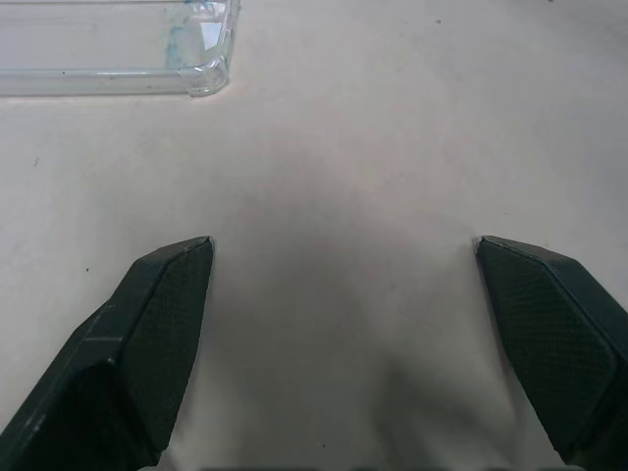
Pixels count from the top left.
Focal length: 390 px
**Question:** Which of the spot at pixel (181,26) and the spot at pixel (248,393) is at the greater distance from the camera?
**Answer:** spot at pixel (181,26)

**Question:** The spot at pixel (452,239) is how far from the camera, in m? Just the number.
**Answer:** 0.106

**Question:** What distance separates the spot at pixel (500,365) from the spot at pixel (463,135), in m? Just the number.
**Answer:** 0.072

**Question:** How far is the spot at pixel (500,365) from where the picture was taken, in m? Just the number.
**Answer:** 0.089

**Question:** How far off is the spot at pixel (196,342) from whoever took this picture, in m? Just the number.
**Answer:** 0.086

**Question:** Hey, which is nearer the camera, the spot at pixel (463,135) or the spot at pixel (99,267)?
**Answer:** spot at pixel (99,267)

